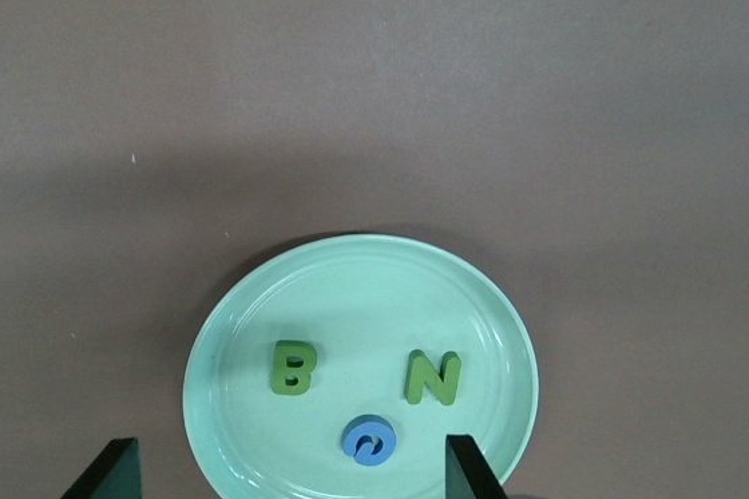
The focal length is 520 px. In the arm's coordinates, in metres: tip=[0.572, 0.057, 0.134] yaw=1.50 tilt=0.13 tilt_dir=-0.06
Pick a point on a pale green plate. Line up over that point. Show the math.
Pale green plate: at (351, 288)
Where the gripper would land: (304, 304)
Offset right in the picture ≈ 0.027 m
Offset up in the picture ≈ 0.008 m
Picture right, in the arm's axes = (cos(yaw), sin(yaw)) = (cos(1.50), sin(1.50)) = (0.071, 0.997)
Picture up, in the arm's axes = (-sin(yaw), cos(yaw)) = (-0.997, 0.071)
Move = offset right × picture right + offset up × picture up = 0.027 × (0.071, 0.997) + 0.008 × (-0.997, 0.071) = (-0.006, 0.027) m
Goal = tip + move = (0.572, 0.057) + (-0.006, 0.027) = (0.566, 0.084) m
Distance to move = √((-0.006)² + 0.027²) = 0.028 m
Already lined up (within 0.02 m)? 0.028 ≥ 0.02, so no
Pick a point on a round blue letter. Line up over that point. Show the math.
Round blue letter: at (368, 442)
Where the gripper would land: (304, 304)
Offset right in the picture ≈ 0.036 m
Offset up in the picture ≈ -0.087 m
Picture right, in the arm's axes = (cos(yaw), sin(yaw)) = (cos(1.50), sin(1.50)) = (0.071, 0.997)
Picture up, in the arm's axes = (-sin(yaw), cos(yaw)) = (-0.997, 0.071)
Move = offset right × picture right + offset up × picture up = 0.036 × (0.071, 0.997) + (-0.087) × (-0.997, 0.071) = (0.089, 0.030) m
Goal = tip + move = (0.572, 0.057) + (0.089, 0.030) = (0.661, 0.087) m
Distance to move = √(0.089² + 0.030²) = 0.094 m
Already lined up (within 0.02 m)? 0.094 ≥ 0.02, so no
